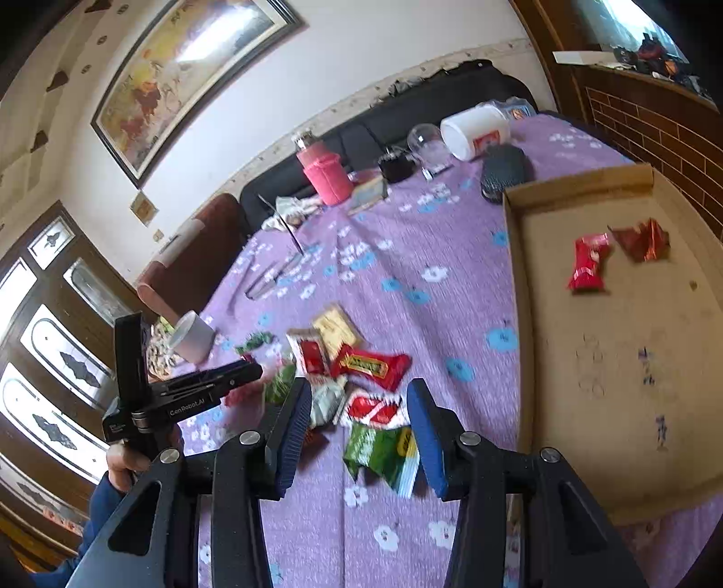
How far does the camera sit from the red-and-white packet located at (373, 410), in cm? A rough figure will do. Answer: 20
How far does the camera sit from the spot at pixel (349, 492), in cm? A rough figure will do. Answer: 17
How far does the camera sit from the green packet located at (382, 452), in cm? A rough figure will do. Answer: 16
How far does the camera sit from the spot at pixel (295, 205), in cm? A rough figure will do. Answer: 68
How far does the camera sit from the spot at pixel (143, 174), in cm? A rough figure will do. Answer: 162
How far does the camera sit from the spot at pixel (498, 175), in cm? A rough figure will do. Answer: 28
